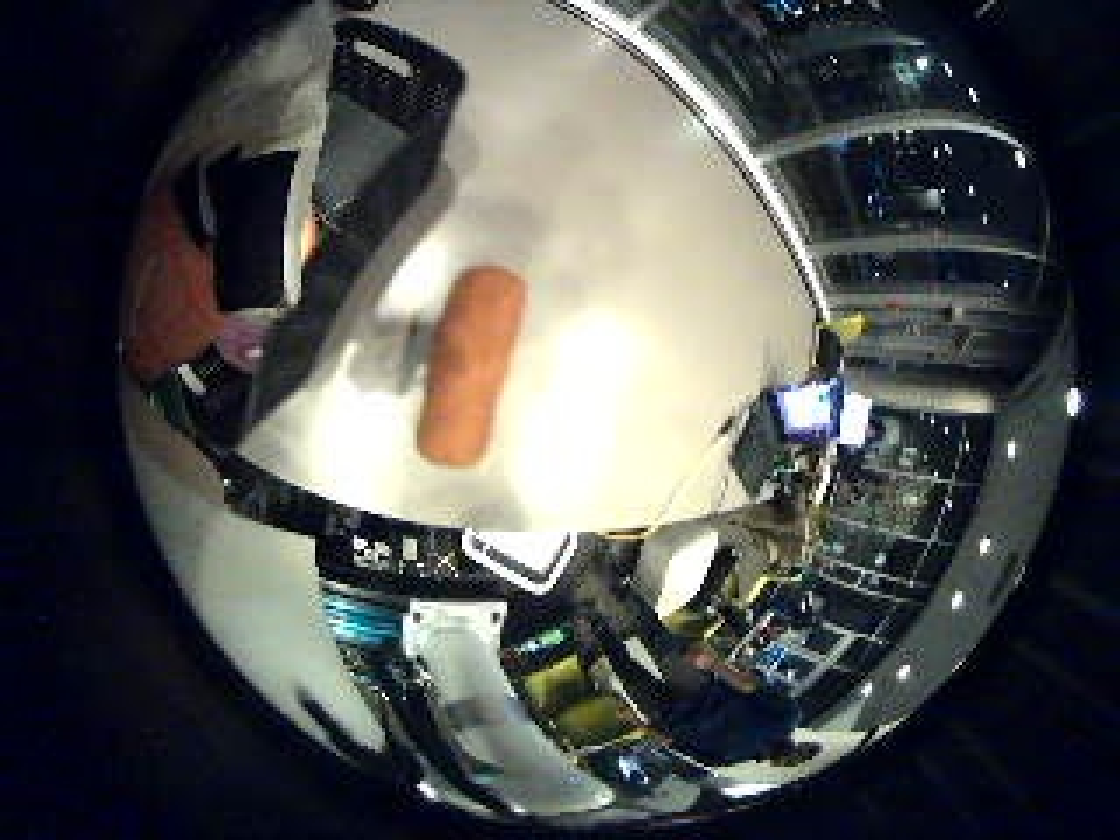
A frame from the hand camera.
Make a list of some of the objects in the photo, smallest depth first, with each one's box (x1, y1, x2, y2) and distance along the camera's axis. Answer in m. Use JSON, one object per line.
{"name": "orange cylinder", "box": [416, 266, 528, 466], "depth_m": 0.225}
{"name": "computer monitor", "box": [770, 378, 844, 444], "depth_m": 0.689}

